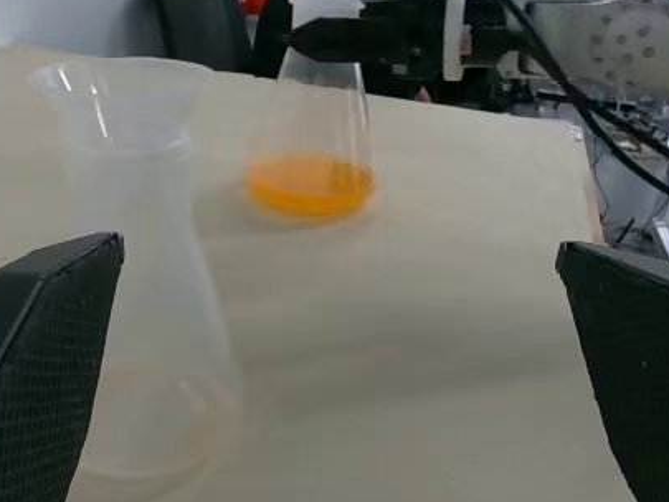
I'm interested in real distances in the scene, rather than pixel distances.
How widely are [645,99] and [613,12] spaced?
0.05 metres

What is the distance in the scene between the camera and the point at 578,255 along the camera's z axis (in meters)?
0.10

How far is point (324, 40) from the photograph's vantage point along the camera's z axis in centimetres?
35.5

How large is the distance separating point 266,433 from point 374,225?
0.748 ft

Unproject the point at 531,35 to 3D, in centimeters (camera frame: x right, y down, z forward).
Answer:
(9.9, -11.0, 33.0)

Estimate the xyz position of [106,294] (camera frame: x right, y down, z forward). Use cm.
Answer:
(-3.3, 0.6, 9.3)

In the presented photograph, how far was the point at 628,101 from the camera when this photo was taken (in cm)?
35.2

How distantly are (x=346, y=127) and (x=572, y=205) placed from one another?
219mm

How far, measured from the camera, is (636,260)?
0.09 metres

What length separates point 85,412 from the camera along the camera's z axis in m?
0.08

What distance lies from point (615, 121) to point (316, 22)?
0.573 ft

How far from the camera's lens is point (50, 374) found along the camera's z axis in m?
0.07

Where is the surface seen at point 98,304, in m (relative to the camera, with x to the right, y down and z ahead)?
(-0.033, 0.007, 0.089)

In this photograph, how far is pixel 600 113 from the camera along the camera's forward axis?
0.35 m

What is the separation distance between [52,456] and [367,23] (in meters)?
0.31

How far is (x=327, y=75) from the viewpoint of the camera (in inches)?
15.13

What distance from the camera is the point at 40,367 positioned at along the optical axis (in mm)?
68

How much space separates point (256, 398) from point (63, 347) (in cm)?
20.0
